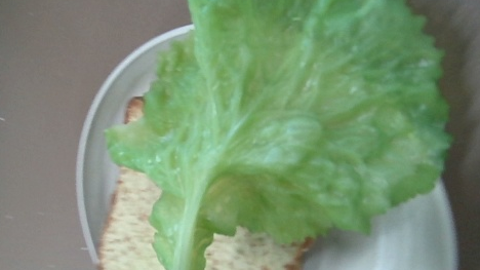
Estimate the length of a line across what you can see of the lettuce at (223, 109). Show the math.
True span ≈ 11.8 cm
Opposite edges: (113, 158), (423, 22)
Span in the image = √((423 − 113)² + (158 − 22)²) = 339 px
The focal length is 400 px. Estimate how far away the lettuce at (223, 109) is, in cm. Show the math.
Depth = focal length × true span / span in the image = 400 × 11.8 / 339 = 13.9 cm
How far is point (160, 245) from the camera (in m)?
0.144
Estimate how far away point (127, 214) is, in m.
0.215
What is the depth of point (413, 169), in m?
0.137
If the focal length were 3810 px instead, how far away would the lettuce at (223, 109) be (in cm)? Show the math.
Depth = focal length × true span / span in the image = 3810 × 11.8 / 339 = 132.6 cm
